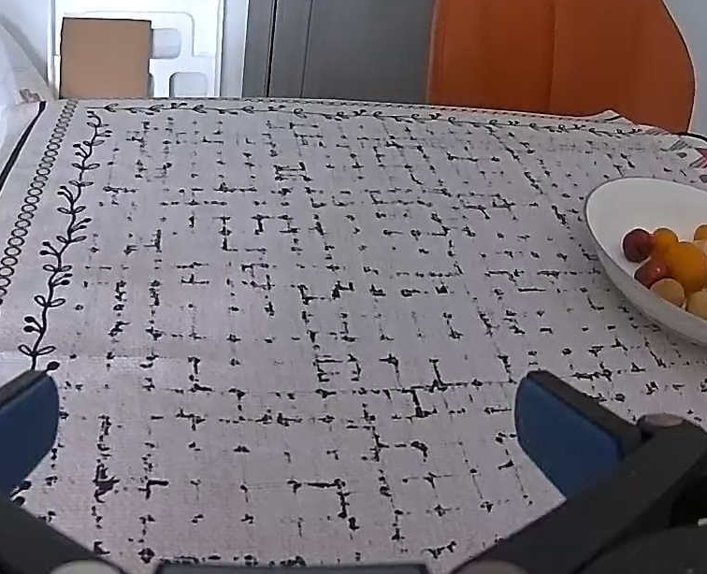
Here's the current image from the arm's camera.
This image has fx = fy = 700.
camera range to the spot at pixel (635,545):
0.067 m.
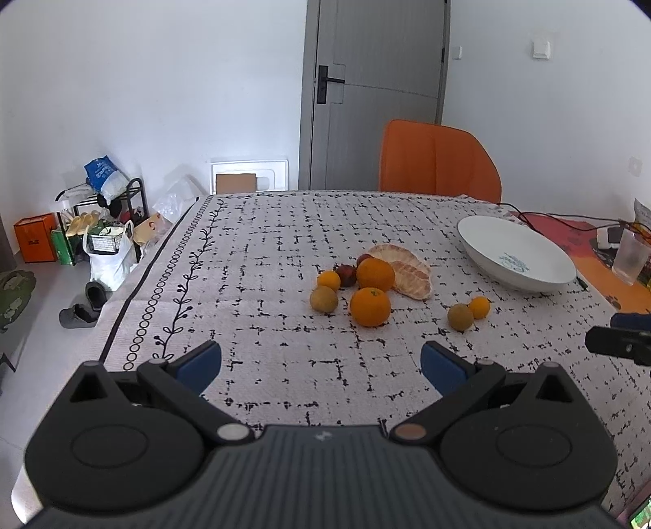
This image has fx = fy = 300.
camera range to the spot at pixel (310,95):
1.517 m.
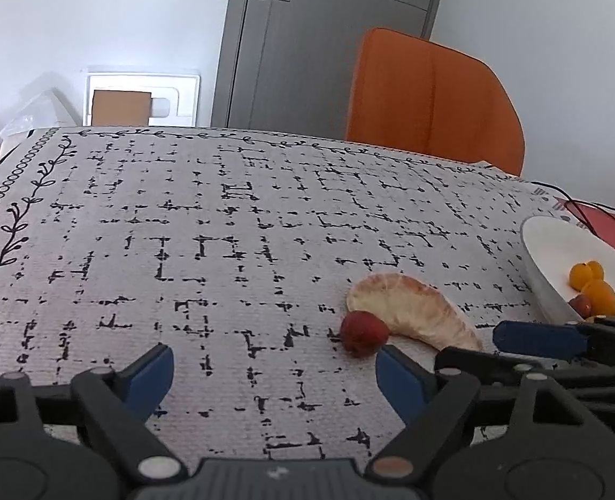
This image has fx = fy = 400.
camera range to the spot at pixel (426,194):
0.390 m.
